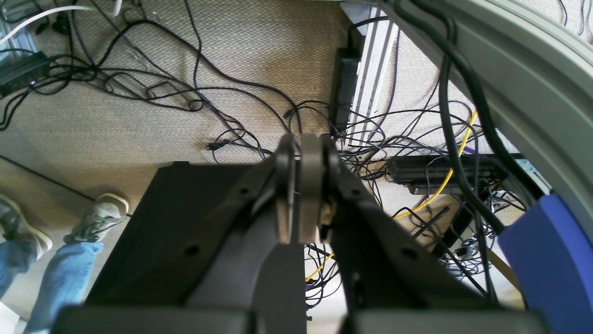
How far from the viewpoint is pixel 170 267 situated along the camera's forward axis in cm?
5.7

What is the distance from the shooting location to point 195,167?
78.4 centimetres

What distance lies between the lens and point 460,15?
21.9 centimetres

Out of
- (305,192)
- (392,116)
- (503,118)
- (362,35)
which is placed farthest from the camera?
(392,116)

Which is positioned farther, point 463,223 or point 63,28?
point 463,223

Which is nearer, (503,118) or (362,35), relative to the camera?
(503,118)

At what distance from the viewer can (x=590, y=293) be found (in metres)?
0.103

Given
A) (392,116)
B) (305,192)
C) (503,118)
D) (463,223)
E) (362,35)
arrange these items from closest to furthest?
(305,192) → (503,118) → (362,35) → (392,116) → (463,223)

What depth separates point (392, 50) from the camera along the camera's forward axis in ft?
1.918

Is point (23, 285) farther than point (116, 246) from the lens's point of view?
Yes

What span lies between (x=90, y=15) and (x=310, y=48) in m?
0.470

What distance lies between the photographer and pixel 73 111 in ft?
2.229

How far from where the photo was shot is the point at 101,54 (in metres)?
0.578

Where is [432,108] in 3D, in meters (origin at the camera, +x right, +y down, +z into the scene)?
(0.356, -0.167, 0.685)

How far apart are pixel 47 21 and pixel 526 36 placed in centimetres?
81.9

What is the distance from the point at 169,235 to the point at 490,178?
99.2 cm

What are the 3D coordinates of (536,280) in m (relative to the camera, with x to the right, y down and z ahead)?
(0.125, 0.059, 0.131)

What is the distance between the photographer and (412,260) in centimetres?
6.0

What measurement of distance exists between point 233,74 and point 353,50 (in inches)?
11.27

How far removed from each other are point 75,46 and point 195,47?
278mm

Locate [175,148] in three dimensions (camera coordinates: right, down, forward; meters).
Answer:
(-0.381, -0.064, 0.761)

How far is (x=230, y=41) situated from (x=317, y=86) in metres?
0.224

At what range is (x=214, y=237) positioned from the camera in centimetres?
6.6
